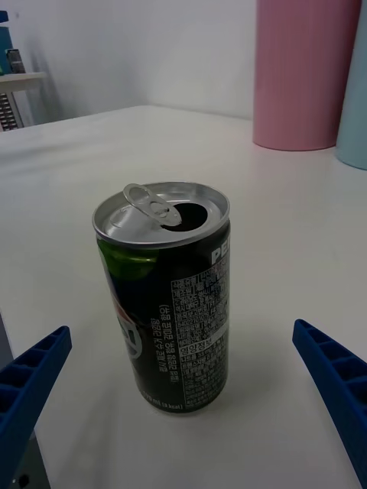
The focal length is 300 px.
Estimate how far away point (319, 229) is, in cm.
28.6
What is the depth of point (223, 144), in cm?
55.6
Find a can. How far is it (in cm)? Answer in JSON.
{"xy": [162, 293], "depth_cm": 10.4}
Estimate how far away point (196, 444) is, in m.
0.138
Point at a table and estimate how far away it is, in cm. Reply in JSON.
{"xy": [92, 160], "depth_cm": 53.5}
